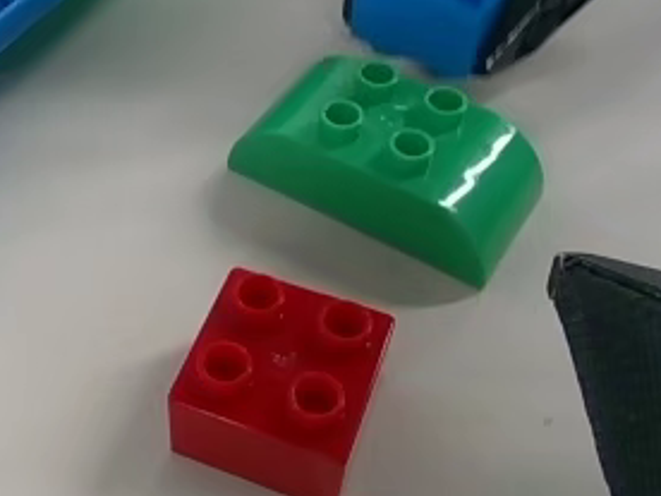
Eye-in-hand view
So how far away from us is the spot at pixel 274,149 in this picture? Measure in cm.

21.2cm

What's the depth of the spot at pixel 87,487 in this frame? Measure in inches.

6.6in

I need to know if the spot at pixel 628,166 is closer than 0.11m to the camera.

no

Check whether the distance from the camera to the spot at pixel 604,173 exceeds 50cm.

no

